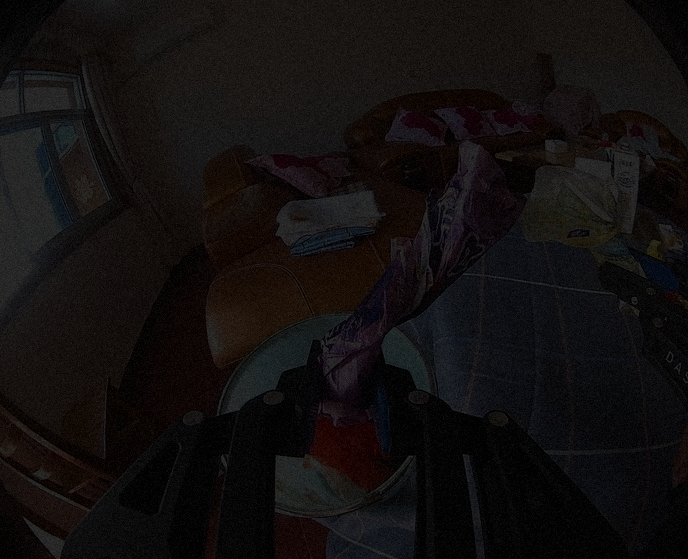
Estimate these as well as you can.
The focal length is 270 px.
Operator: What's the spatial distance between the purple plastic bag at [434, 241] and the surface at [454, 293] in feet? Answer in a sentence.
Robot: From the purple plastic bag at [434, 241] to the surface at [454, 293] it is 0.6ft.
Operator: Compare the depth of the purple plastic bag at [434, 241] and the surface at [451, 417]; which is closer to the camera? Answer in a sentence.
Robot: Of the two, the purple plastic bag at [434, 241] and the surface at [451, 417], the one nearest the camera is the surface at [451, 417].
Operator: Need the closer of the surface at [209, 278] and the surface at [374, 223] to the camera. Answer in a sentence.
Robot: Of the two, the surface at [209, 278] and the surface at [374, 223], the one nearest the camera is the surface at [374, 223].
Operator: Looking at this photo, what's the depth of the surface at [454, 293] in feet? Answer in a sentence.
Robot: The distance between the lens and the surface at [454, 293] is 0.9ft.
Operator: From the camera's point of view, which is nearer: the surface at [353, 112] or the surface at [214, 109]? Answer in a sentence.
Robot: Of the surface at [214, 109] and the surface at [353, 112], the one nearer the lens is the surface at [214, 109].
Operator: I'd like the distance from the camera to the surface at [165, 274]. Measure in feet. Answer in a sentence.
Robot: The estimated depth of the surface at [165, 274] from the camera is 6.7ft.
